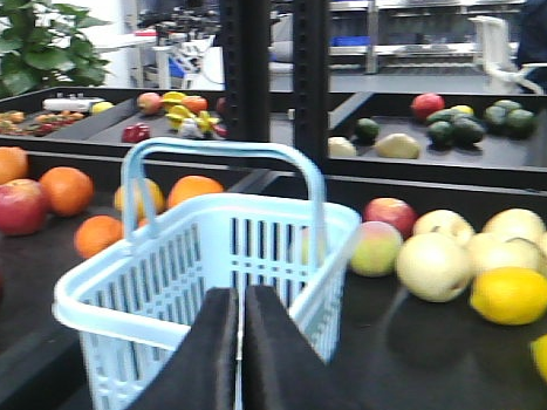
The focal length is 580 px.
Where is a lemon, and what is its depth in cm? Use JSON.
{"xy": [508, 295], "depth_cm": 63.1}
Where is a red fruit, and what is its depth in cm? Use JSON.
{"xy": [424, 103], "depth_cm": 158.7}
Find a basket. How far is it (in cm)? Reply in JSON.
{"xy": [134, 296], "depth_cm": 55.0}
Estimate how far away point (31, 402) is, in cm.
49.1
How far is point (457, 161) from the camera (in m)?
1.253
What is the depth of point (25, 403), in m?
0.484
